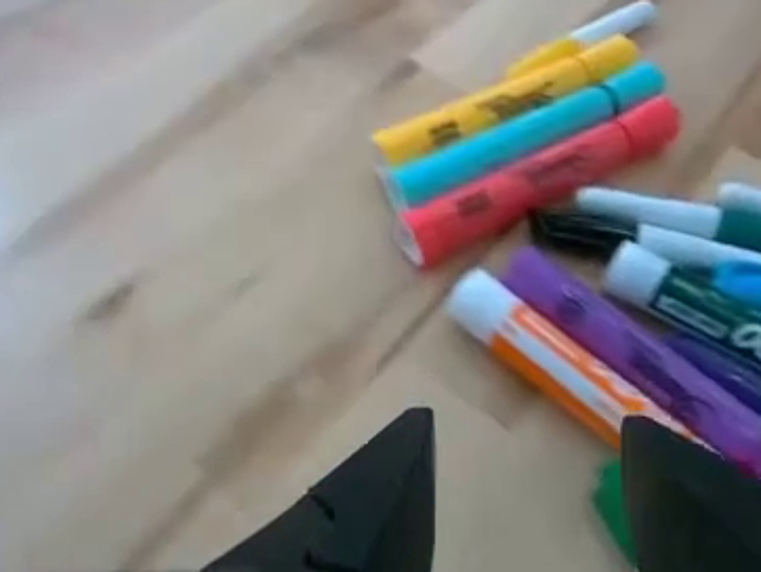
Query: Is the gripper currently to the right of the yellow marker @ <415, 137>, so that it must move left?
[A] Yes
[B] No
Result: A
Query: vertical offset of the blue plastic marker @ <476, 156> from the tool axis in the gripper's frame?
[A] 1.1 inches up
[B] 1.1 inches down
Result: A
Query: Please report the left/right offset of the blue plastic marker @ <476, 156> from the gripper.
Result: 0.4 inches to the left.
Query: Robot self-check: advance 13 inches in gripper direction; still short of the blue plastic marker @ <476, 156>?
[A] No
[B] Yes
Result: A
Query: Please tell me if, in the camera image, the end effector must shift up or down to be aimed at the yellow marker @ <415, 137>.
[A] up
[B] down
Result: A
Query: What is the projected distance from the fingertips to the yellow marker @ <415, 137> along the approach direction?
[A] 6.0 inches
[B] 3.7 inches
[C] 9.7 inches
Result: A
